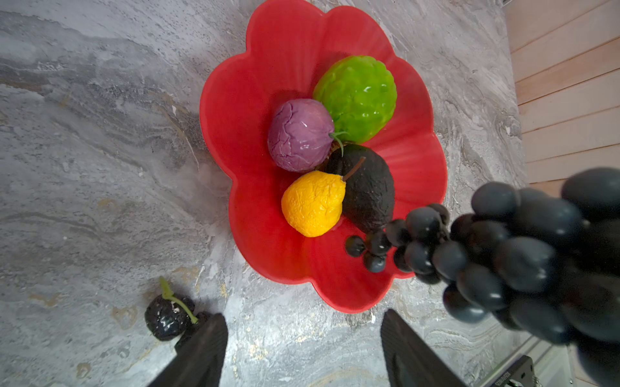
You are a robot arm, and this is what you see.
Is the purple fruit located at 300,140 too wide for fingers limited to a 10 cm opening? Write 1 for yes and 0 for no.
0
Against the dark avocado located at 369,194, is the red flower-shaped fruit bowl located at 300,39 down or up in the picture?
up
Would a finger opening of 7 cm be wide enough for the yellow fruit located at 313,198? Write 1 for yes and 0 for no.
1
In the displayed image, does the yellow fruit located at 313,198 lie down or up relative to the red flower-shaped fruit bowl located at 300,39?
down
